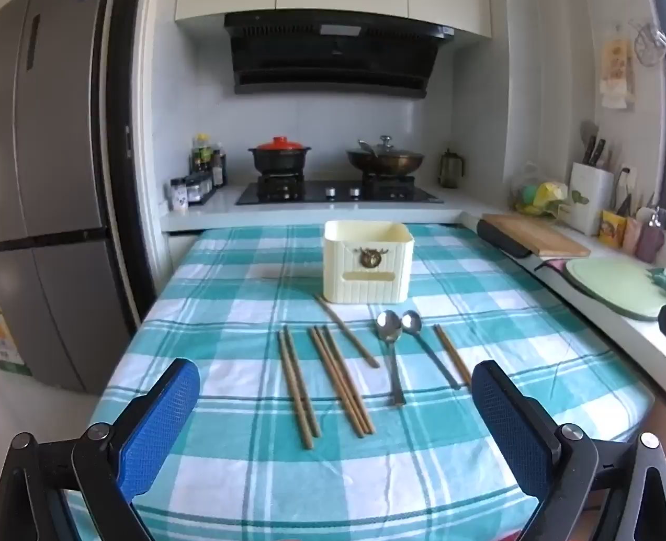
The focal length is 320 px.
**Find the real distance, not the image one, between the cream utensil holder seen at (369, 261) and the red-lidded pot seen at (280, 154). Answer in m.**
0.761

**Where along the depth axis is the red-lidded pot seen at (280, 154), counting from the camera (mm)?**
1149

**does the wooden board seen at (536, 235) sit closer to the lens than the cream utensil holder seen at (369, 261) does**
Nope.

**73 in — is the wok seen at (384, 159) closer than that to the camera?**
Yep.

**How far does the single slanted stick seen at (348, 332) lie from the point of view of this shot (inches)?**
20.5

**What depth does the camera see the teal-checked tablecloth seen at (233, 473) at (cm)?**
27.8

